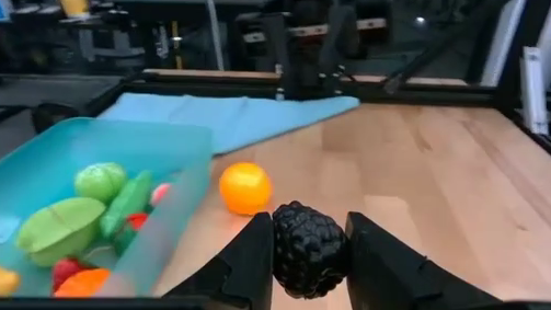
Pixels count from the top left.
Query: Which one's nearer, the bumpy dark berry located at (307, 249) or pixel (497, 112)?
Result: the bumpy dark berry located at (307, 249)
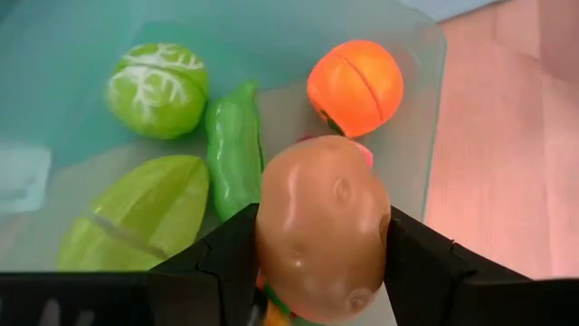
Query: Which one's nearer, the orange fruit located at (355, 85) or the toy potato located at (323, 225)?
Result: the toy potato
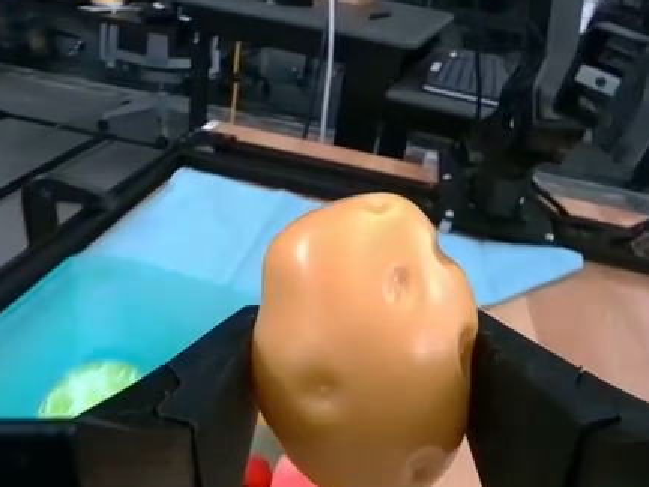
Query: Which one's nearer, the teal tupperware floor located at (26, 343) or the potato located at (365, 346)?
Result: the potato
